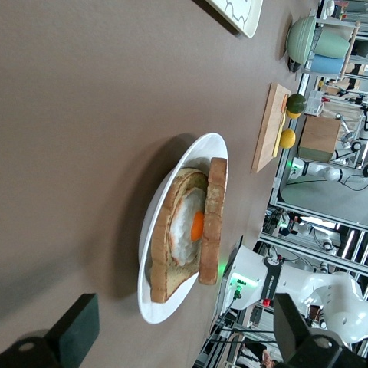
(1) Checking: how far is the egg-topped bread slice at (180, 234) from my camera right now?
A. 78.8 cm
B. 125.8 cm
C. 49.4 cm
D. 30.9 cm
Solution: D
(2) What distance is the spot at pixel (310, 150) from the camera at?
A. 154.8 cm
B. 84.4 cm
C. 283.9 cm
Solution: C
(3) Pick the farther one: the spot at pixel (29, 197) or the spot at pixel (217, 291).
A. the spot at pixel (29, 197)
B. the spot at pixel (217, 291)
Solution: B
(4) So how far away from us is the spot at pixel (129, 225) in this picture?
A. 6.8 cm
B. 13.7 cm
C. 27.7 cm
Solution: C
